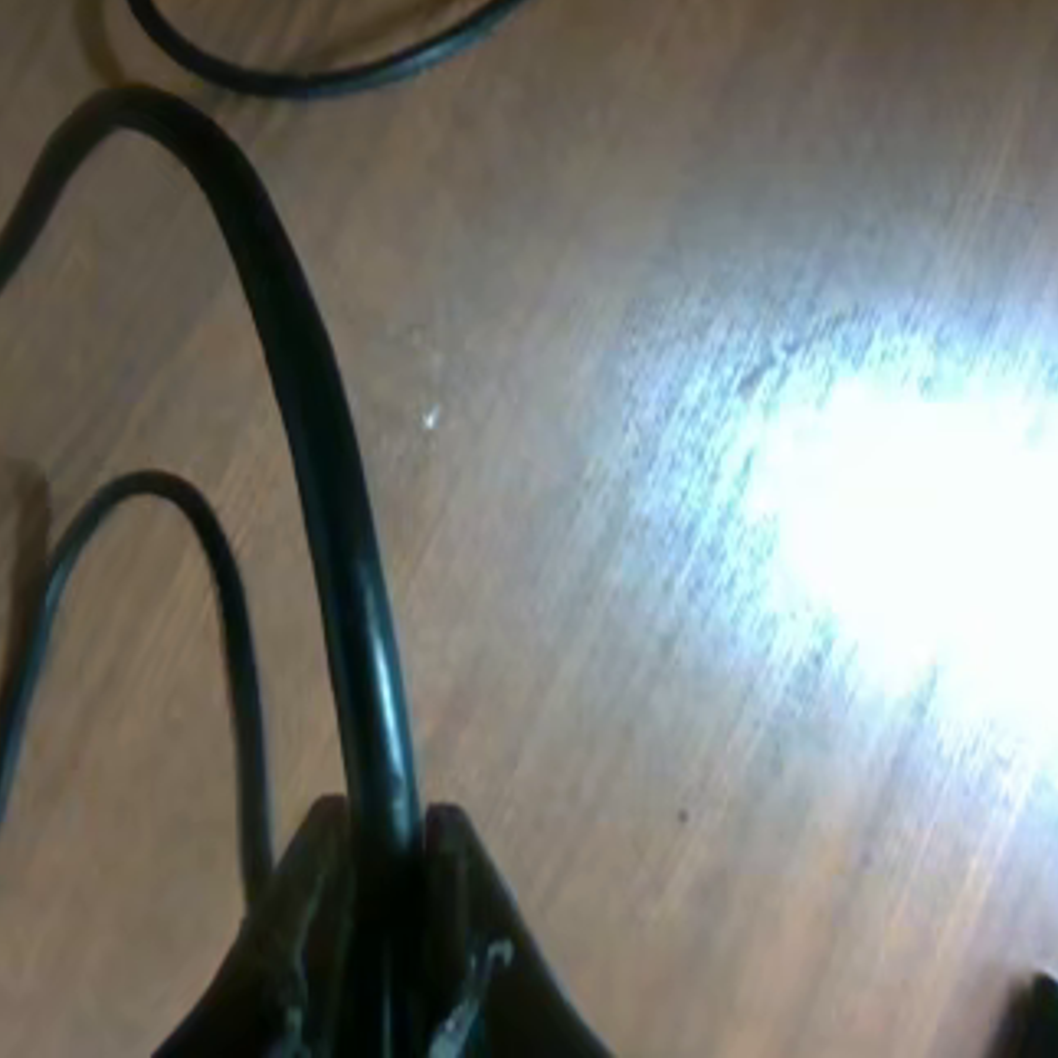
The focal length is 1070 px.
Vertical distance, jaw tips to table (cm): 18.3
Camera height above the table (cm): 27.5
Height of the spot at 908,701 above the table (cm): 0.0
